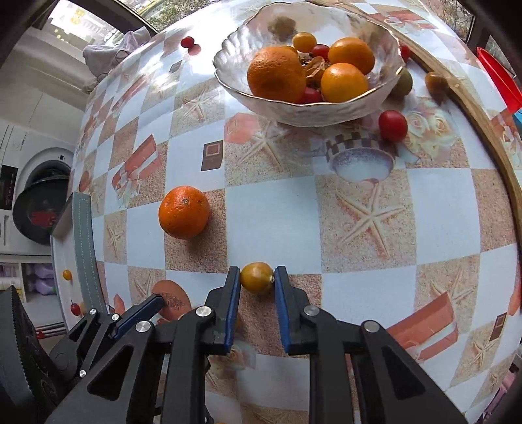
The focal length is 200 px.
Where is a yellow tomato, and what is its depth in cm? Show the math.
Position in the image: (257, 277)
Opposite edges: (256, 262), (256, 294)
Size in pixels = 294 - 262 = 32 px
Real size: about 2.0 cm
Distance = focal length * real size / size in pixels = 200 * 2.0 / 32 = 12.5 cm
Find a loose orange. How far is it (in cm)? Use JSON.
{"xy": [183, 212], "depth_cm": 12.5}
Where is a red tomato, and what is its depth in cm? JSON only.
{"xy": [392, 126], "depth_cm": 9.4}
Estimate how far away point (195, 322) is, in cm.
6.7
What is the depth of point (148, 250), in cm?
17.6
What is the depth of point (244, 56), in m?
0.120
